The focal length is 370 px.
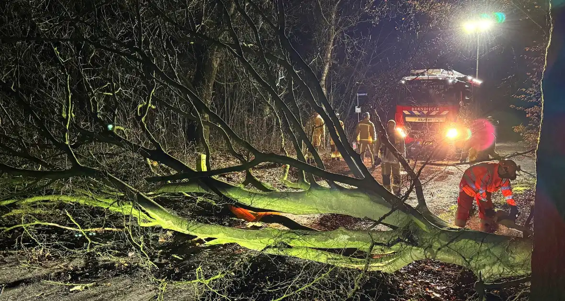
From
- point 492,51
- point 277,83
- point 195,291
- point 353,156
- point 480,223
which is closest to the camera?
point 353,156

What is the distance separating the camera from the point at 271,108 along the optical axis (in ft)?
12.7

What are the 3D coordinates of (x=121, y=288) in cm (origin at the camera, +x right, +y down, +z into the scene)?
(-194, 166, 441)

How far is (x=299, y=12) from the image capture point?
10727mm

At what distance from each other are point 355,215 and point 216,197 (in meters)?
2.16

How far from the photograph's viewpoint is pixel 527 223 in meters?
2.81

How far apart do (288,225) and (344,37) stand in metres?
8.41

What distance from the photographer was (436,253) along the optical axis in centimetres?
277

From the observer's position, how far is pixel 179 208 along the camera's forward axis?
752cm

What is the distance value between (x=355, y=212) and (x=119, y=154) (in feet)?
13.0

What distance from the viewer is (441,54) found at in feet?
32.5

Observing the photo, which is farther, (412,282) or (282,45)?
(412,282)

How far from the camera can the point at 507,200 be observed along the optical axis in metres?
4.22

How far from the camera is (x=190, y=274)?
4.75 metres

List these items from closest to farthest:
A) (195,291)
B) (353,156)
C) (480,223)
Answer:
(353,156) → (195,291) → (480,223)

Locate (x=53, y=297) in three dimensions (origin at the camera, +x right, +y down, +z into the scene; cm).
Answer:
(-265, 170, 424)

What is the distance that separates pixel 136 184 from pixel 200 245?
1422mm

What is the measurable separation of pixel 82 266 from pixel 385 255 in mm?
4160

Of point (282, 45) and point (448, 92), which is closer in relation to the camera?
point (282, 45)

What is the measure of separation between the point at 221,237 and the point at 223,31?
4.17 meters

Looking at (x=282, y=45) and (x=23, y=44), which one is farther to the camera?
(x=23, y=44)

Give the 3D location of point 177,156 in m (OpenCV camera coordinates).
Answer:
(-2.61, 0.15, 9.09)

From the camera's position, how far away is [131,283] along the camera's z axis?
14.8 ft
